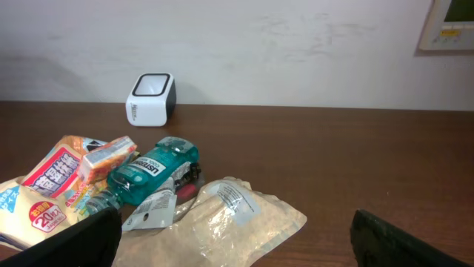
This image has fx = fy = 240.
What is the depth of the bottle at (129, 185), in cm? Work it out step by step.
Real size ≈ 17.1 cm
Edge pixels: (89, 211), (193, 144)
Apparent size = √((193 − 89)² + (211 − 144)²) = 124 px
Distance from the camera = focal length × real size ÷ apparent size = 240 × 17.1 ÷ 124 = 33.1 cm
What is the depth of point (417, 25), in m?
0.493
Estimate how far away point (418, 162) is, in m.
0.401
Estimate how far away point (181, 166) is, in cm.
36.9
